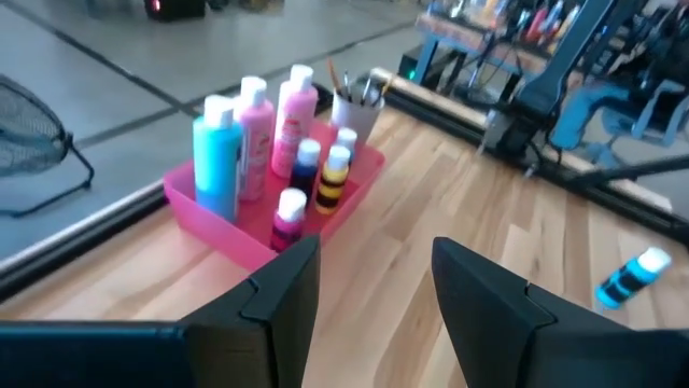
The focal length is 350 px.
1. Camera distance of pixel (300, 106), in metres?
0.455 m
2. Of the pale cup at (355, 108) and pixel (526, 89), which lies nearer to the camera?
The pale cup at (355, 108)
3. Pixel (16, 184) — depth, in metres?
1.409 m
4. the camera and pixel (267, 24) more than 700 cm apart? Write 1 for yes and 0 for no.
0
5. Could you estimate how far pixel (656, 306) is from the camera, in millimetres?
512 mm
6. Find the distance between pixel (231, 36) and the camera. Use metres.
3.184 m
